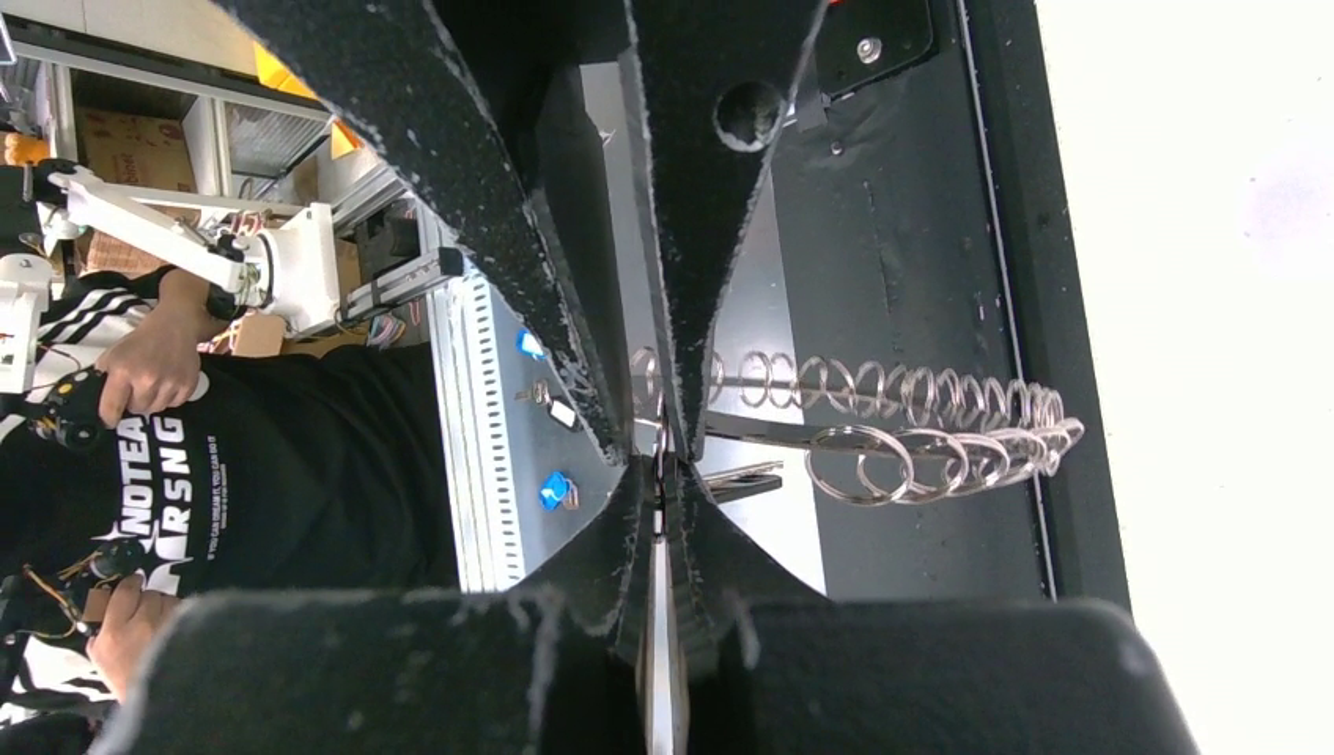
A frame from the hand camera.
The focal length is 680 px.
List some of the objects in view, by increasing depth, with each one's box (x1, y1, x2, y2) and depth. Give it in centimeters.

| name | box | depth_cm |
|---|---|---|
| blue plastic clip | [541, 472, 574, 511] | 60.8 |
| cardboard box | [77, 109, 195, 193] | 214.5 |

